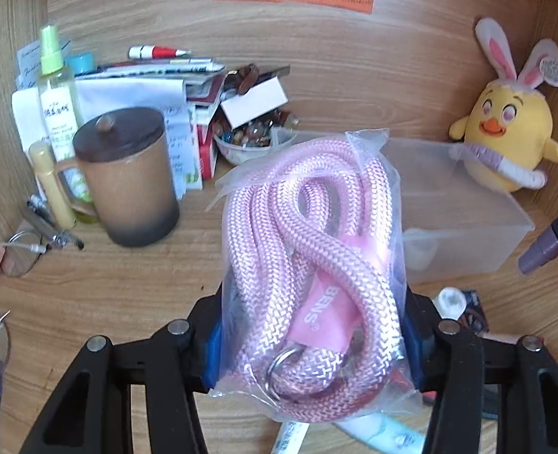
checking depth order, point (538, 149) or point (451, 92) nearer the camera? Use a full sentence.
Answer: Between point (538, 149) and point (451, 92), the one that comes first in depth is point (538, 149).
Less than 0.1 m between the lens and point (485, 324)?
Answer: No
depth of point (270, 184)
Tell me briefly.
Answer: Point (270, 184) lies at roughly 0.116 m from the camera.
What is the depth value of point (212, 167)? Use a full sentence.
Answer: Relative to the camera, point (212, 167) sits at a depth of 0.345 m.
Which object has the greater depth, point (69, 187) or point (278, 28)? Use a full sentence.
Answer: In terms of distance to the camera, between point (69, 187) and point (278, 28) the larger belongs to point (278, 28).
